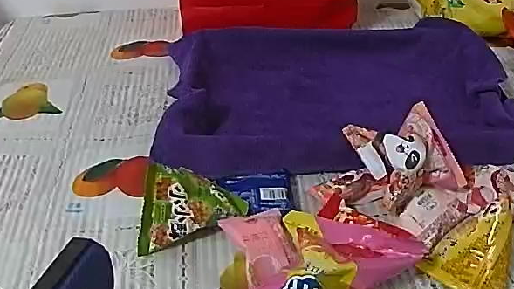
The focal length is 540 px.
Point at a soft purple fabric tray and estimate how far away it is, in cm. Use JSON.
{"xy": [260, 96], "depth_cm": 56.0}
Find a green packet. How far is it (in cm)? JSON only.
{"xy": [182, 202], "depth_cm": 38.1}
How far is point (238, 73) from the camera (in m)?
0.59
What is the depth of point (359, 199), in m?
0.45
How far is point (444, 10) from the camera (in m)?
0.69
